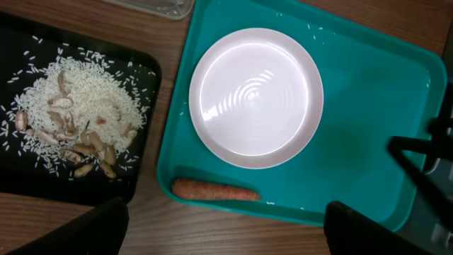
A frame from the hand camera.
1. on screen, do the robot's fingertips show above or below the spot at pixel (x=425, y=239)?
Above
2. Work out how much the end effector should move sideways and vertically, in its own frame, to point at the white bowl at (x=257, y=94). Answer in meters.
Right: 0.042 m and down: 0.028 m
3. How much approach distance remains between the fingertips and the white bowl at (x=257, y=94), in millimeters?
243 mm
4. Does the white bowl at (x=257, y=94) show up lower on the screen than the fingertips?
No
